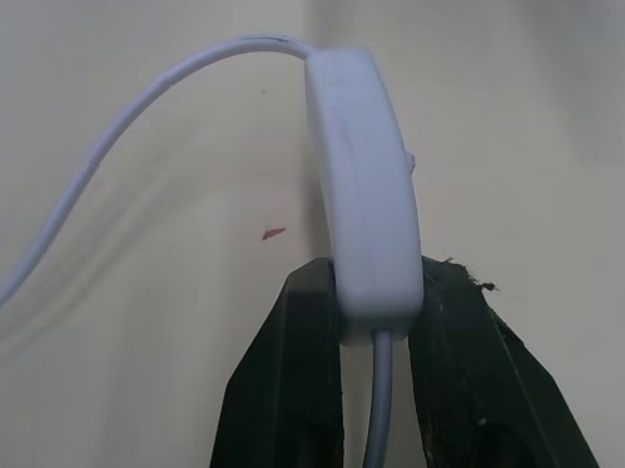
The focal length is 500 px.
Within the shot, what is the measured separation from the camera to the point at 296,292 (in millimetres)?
81

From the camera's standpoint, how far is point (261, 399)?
6.6cm

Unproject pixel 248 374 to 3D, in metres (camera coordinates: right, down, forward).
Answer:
(-0.009, 0.020, 0.070)

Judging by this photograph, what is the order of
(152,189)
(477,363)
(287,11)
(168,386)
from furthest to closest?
1. (287,11)
2. (152,189)
3. (168,386)
4. (477,363)

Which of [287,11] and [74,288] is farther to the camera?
[287,11]

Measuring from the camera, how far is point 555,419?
0.061 meters

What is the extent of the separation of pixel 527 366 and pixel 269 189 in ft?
0.331

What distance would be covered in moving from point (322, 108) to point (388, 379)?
47 mm

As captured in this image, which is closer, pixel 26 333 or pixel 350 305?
pixel 350 305

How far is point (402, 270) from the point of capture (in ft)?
0.238

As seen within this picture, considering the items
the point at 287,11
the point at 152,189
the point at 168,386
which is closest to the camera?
the point at 168,386

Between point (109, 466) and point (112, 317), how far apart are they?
0.040 m

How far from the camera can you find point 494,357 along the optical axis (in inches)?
2.60

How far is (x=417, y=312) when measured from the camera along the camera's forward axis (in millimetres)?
74

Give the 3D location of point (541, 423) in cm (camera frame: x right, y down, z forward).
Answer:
(2.8, 2.4, 6.0)

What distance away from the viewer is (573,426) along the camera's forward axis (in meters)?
0.060

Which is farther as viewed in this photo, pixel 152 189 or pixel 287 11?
pixel 287 11

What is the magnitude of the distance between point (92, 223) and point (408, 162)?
0.117 metres

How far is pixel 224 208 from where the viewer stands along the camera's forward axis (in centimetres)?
15.2

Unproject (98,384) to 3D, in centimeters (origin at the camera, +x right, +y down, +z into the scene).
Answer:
(-5.7, 4.0, 13.2)

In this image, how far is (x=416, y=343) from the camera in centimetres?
8.1

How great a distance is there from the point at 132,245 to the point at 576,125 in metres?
0.141
